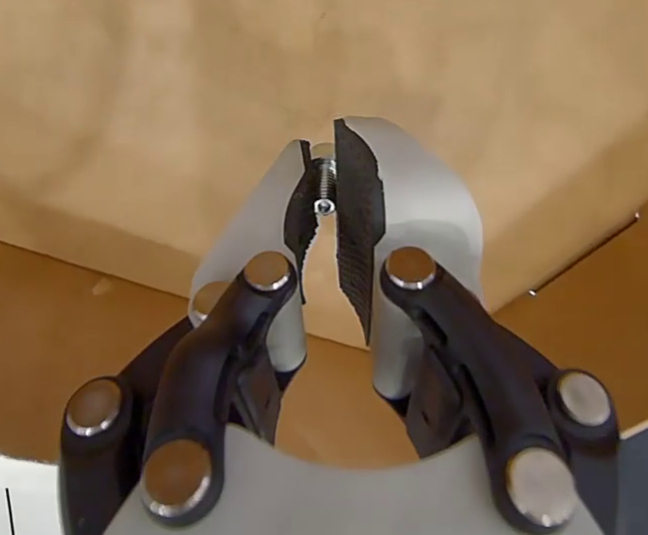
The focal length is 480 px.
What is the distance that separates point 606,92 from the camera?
13.4 cm

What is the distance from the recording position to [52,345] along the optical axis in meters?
0.163

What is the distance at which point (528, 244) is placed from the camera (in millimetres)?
190

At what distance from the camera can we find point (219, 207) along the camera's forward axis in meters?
0.162

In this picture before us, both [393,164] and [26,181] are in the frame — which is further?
[26,181]

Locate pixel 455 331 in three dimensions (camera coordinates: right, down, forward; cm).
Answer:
(2.0, 1.0, 8.0)

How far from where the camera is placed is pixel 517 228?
182mm

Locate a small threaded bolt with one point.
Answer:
(324, 191)

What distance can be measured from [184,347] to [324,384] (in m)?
0.146

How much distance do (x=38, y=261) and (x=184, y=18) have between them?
4.11 inches

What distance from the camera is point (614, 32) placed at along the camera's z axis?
11.8cm

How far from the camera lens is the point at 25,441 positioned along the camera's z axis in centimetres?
14.5

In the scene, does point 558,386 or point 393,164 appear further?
point 393,164

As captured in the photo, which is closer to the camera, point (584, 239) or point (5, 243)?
point (5, 243)

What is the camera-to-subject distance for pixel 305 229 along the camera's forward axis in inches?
4.50

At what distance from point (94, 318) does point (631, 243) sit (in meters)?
0.198

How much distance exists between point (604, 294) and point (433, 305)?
0.138 meters

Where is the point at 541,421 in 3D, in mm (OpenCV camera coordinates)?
(29, 21, 68)
